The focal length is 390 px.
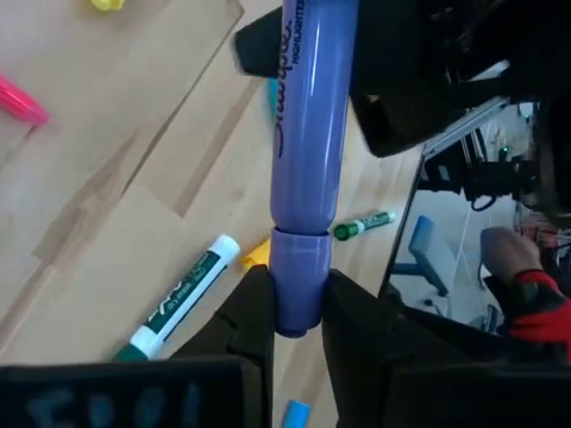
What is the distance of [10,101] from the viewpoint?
161mm

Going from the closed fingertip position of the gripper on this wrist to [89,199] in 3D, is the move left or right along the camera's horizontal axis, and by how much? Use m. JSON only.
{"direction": "left", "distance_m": 0.108}

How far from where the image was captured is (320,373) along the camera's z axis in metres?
0.40

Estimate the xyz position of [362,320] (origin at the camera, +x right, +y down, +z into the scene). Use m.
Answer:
(0.015, 0.020, 0.074)

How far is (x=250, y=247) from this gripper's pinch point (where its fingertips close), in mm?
195

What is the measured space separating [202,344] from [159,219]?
0.18 metres

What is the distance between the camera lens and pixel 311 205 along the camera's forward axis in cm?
9.0

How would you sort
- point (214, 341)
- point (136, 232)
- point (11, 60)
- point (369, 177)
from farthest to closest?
point (369, 177) > point (136, 232) > point (11, 60) > point (214, 341)

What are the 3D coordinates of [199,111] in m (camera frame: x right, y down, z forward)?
(-0.058, -0.068, 0.253)

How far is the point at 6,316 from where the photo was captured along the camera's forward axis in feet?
0.56

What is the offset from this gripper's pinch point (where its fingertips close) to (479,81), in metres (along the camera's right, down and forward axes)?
(0.061, -0.065, 0.024)

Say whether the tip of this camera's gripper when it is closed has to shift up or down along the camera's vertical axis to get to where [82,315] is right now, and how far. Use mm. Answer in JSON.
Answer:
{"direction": "down", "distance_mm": 34}

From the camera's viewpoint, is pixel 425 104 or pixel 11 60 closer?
pixel 425 104

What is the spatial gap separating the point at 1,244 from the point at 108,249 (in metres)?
0.05

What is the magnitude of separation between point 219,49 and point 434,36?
0.562 feet

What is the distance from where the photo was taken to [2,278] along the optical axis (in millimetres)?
169

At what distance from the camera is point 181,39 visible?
23.9 centimetres

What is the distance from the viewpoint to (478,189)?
30.97 inches

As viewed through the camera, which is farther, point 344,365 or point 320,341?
point 320,341

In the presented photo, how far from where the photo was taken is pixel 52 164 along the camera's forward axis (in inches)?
7.20

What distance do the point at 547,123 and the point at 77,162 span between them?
20.3 centimetres

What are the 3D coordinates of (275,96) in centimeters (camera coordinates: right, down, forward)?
(-0.9, -9.5, 31.5)

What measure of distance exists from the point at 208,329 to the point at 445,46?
12.3cm

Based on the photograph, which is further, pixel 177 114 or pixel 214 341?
pixel 177 114

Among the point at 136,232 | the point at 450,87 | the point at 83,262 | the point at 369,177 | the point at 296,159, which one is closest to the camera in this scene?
the point at 296,159

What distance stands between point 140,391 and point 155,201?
0.21 metres

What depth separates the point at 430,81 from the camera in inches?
5.15
